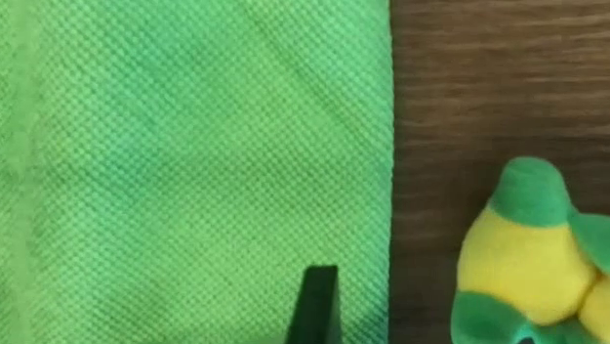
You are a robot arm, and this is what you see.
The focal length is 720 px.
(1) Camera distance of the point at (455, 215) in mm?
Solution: Approximately 202 millimeters.
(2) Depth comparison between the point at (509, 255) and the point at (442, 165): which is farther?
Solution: The point at (442, 165).
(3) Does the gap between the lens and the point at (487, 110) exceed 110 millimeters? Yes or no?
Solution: Yes.
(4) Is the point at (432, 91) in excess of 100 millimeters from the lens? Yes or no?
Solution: Yes.
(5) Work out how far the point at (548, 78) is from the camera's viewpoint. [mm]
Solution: Approximately 188 millimeters.
